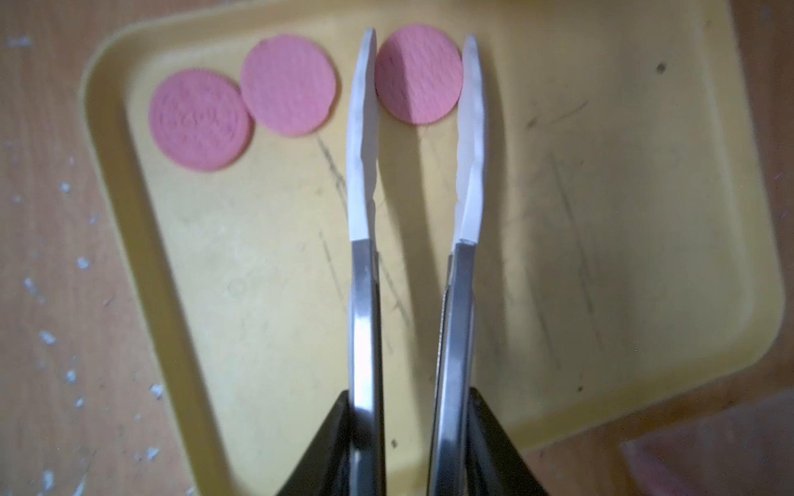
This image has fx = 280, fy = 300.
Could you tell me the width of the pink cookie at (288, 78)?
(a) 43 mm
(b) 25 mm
(a) 43 mm

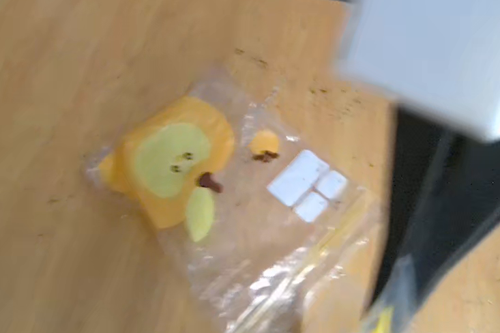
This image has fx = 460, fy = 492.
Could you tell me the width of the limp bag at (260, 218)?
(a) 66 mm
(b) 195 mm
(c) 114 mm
(b) 195 mm

